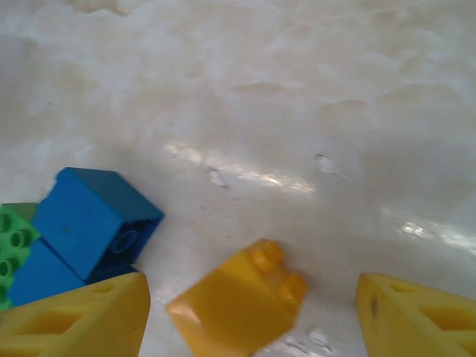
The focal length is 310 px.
**Question:** Taking the blue brick at (x=86, y=231) as the fixed target, in which direction, right or left, must the green brick at (x=12, y=247) travel within the frame?
**Answer:** right

**Question:** Quick check: if the gripper pushes 10 cm straight ahead, do the fingertips stop short of the green brick at (x=12, y=247)? (yes/no)
**Answer:** No.

**Question:** Would the gripper's fingertips pass the blue brick at (x=86, y=231) on a forward move of 2 cm? (yes/no)
**Answer:** No.

